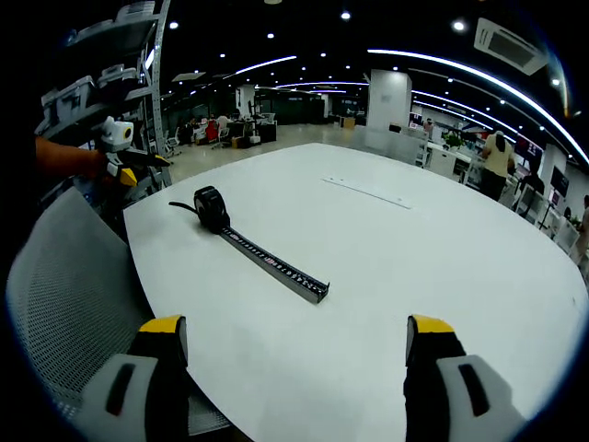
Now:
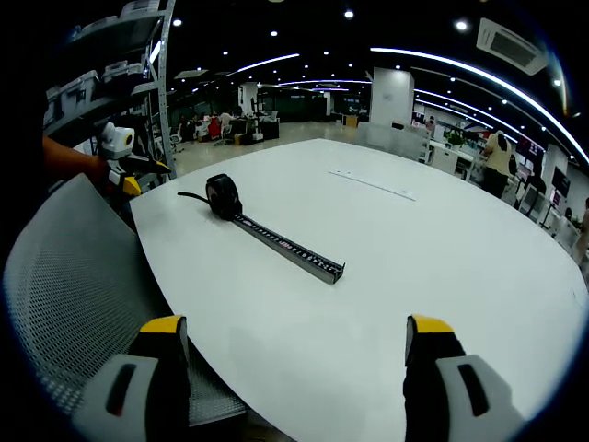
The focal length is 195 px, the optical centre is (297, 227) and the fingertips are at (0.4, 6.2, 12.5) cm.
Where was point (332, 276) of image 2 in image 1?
[316, 295]
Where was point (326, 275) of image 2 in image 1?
[310, 295]
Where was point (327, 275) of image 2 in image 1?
[311, 295]
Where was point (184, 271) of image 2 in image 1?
[171, 285]
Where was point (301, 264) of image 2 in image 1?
[286, 282]
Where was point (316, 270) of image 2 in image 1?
[300, 289]
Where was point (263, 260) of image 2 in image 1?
[249, 277]
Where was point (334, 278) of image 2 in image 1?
[318, 298]
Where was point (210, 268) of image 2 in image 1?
[196, 284]
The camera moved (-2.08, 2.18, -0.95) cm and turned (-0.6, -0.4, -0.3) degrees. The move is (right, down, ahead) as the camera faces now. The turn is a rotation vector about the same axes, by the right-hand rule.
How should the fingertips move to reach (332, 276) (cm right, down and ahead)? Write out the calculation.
In image 1: (316, 295)
Lens distortion: too large to triangulate
Depth by eye ≈ 25.6 cm
Right of the camera ≈ 4.9 cm
Down from the camera ≈ 6.6 cm
Offset = (right, down, depth) - fingertips = (4.9, 6.6, 25.6) - (0.4, 6.2, 12.5) = (4.5, 0.4, 13.1) cm
Would closing now pinch that exact spot? no
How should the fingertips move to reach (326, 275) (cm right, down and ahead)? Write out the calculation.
In image 1: (310, 295)
Lens distortion: small
Without the rotation = (310, 295) rotated by (0.6, 0.4, 0.3) degrees = (311, 293)
Disparity in y = 293 - 275 = 18 px
Pixels from centre = 293 - 227 = 66 px
Depth = (focal length · move down - pixels from centre · move ahead) / disparity = (195 · 2.18 - 66 · (-0.95)) / 18 = (425.1 - (-62.7)) / 18 = 487.8 / 18 = 27.1 cm
Right of the camera ≈ 4.2 cm
Down from the camera ≈ 6.9 cm
Offset = (right, down, depth) - fingertips = (4.2, 6.9, 27.1) - (0.4, 6.2, 12.5) = (3.8, 0.7, 14.6) cm
Would closing now pinch that exact spot? no
